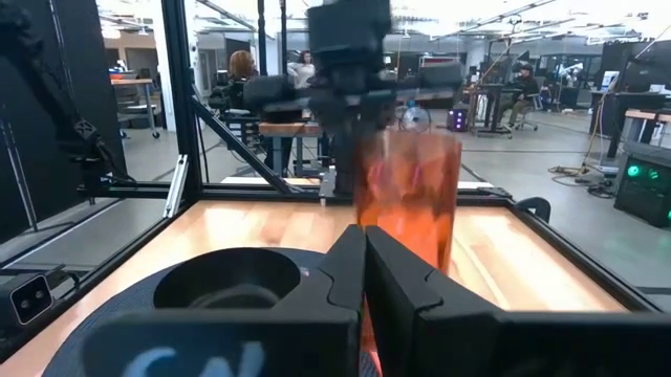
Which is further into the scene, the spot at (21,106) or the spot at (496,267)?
the spot at (21,106)
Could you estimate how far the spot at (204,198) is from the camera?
roughly 2.7 ft
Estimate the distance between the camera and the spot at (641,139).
roughly 9.9 ft
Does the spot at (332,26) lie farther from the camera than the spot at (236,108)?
no
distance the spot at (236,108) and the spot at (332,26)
roughly 6.5 ft
